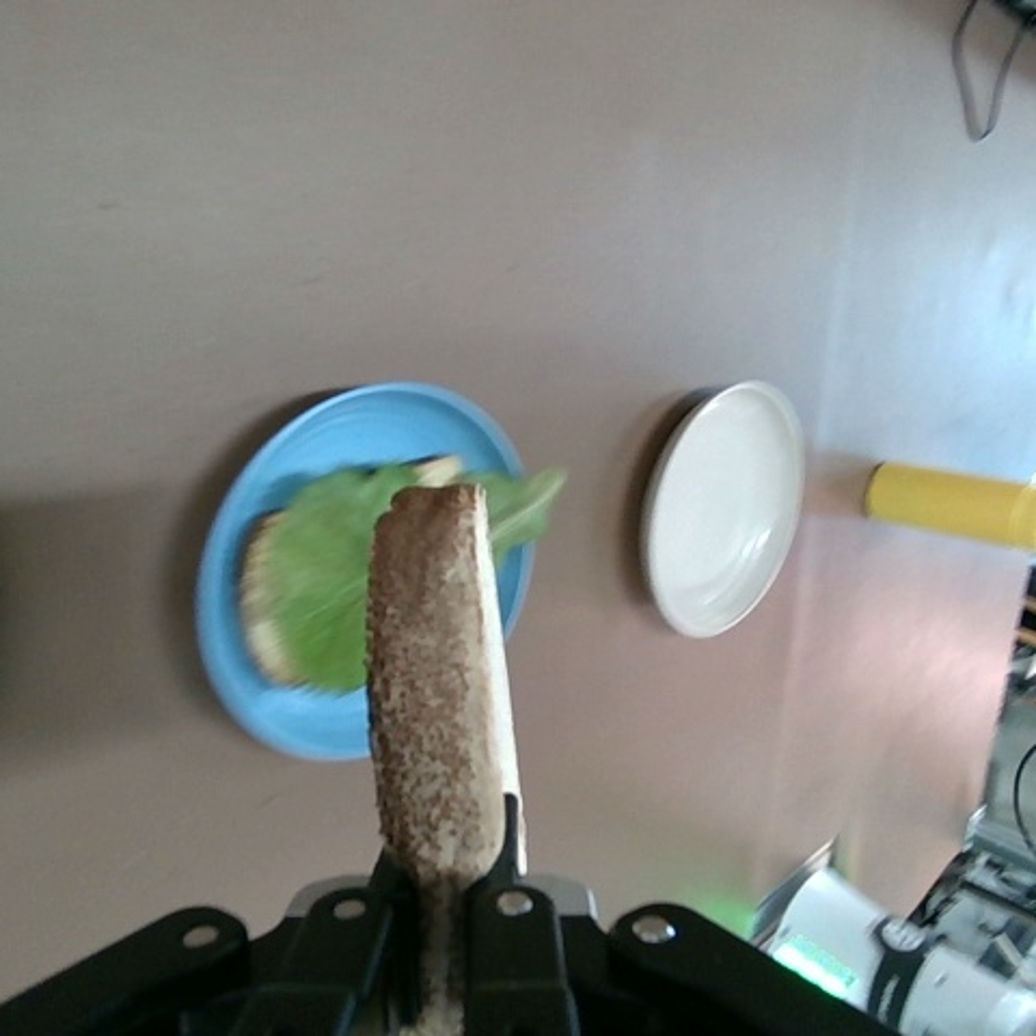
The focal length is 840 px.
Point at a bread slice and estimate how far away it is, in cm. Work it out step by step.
Position in the image: (439, 670)
Edges: (416, 488), (462, 932)
Apparent size = √((462 - 416)² + (932 - 488)²) = 446 px
True size ≈ 7.4 cm
Depth = focal length · true size / apparent size = 840 · 7.4 / 446 = 13.9 cm
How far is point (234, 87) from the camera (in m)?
0.36
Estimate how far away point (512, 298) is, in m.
0.49
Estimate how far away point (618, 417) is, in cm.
58.0
